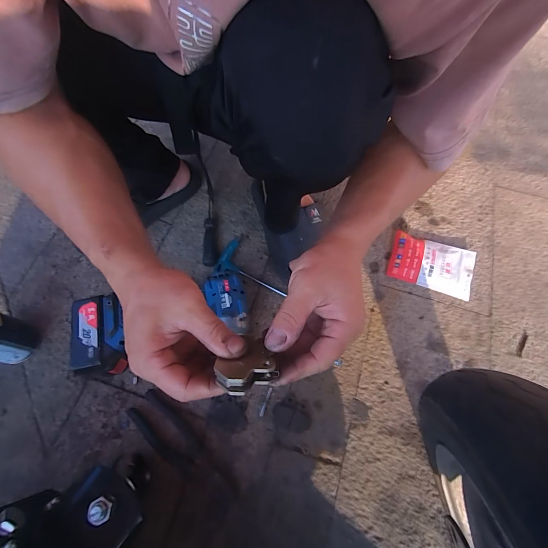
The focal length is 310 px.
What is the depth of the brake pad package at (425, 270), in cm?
57.1
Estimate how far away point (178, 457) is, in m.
0.431
